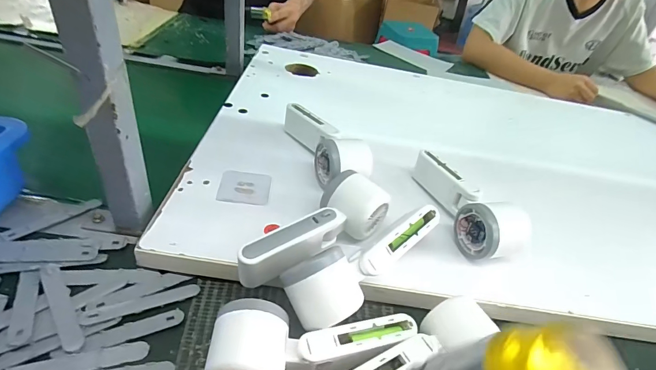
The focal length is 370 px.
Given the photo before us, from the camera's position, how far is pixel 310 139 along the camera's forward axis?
0.494m

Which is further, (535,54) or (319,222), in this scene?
(535,54)

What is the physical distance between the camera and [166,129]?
44.24 inches

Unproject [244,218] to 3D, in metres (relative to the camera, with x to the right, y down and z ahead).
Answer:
(-0.090, 0.036, 0.403)

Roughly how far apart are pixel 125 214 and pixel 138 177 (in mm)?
43

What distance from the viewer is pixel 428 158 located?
473mm

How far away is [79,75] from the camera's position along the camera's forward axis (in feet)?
0.942

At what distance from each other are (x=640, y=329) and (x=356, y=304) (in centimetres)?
29.9

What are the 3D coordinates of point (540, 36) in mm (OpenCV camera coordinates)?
(599, -418, 1051)

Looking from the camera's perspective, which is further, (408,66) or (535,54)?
(535,54)

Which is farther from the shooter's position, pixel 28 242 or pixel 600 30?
pixel 600 30

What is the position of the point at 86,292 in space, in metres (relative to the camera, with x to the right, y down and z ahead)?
(-0.215, 0.095, 0.333)

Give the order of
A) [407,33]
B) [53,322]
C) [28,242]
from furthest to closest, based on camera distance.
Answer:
[407,33] > [28,242] > [53,322]

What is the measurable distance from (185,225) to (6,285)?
6.08 inches

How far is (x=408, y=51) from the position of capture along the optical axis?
3.341ft

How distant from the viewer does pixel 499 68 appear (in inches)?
38.89

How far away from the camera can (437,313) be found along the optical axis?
31.8 cm

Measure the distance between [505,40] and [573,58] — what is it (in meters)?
0.216

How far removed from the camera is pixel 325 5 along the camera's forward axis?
249.5 cm

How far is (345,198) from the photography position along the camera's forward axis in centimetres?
37.2

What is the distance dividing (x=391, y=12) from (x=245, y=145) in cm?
252.8

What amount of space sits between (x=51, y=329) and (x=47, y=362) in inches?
1.01

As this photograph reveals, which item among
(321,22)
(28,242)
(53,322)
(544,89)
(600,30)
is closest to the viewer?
(53,322)
